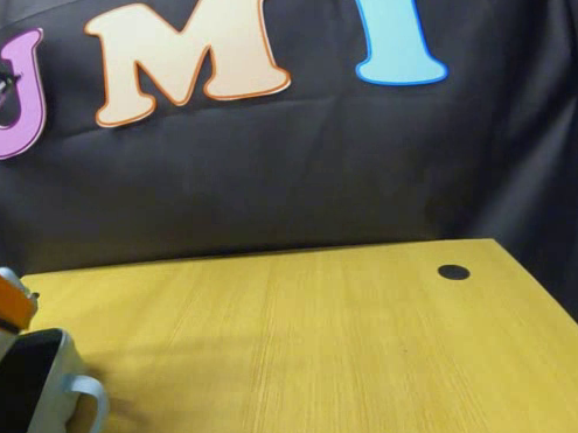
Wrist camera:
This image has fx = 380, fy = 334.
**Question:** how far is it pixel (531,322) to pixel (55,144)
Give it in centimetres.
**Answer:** 90.2 cm.

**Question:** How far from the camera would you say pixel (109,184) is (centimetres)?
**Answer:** 68.8 cm.

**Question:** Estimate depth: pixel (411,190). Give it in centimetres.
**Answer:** 70.2 cm.

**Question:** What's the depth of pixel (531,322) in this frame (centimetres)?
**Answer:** 42.1 cm.

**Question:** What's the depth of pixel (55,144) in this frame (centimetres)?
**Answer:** 65.2 cm.

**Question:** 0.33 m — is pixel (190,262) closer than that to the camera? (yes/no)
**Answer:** No.

